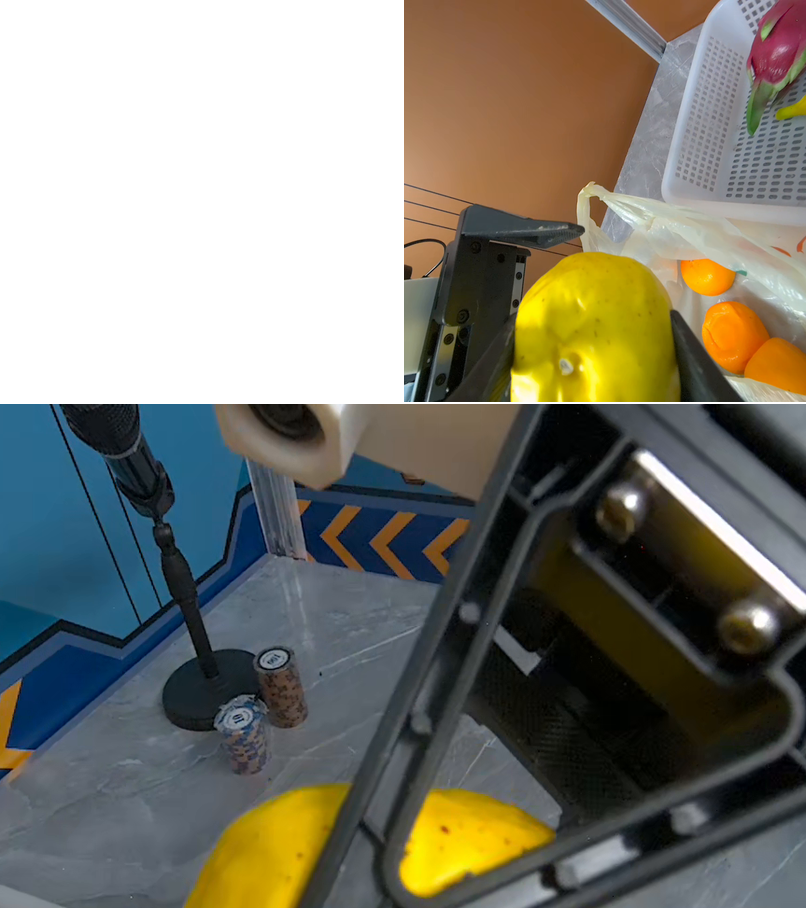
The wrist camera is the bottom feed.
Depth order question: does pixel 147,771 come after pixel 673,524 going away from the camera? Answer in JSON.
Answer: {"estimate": true}
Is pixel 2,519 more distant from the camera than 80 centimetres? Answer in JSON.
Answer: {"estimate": false}
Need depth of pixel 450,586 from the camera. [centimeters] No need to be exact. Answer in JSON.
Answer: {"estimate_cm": 8}
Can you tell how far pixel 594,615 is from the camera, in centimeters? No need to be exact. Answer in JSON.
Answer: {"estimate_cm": 9}
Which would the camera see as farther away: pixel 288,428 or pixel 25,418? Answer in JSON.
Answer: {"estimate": "pixel 25,418"}
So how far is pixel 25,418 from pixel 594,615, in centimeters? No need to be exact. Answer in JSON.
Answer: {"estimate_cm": 67}
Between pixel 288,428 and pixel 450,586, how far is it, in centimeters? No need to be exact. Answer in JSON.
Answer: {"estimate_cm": 8}
